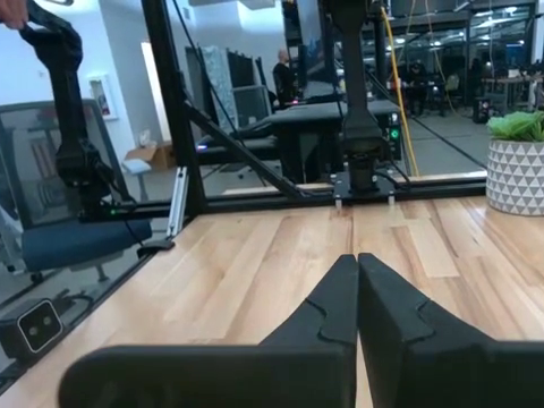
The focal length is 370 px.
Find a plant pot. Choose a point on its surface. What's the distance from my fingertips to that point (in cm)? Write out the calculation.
Where the fingertips would meet: at (357, 269), depth ≈ 10.9 cm
Plant pot: at (530, 166), depth ≈ 59.1 cm
Ahead = object depth − fingertip depth = 59.1 − 10.9 = 48.2 cm
Right of the fingertips ≈ 32.8 cm
Down from the fingertips ≈ -8.5 cm
Total distance = √(ahead² + right² + down²) = √(48.2² + 32.8² + (-8.5)²) = 58.9 cm
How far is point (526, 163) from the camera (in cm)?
59.3
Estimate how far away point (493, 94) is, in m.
5.81
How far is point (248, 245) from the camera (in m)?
0.62
